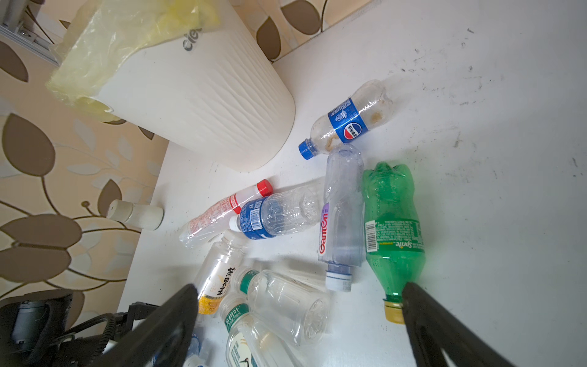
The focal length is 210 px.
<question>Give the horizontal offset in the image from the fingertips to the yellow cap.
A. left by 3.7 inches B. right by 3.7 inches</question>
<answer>B</answer>
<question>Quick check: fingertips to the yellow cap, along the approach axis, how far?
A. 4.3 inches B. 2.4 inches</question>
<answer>B</answer>
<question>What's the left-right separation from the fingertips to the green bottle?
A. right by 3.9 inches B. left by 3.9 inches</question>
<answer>A</answer>
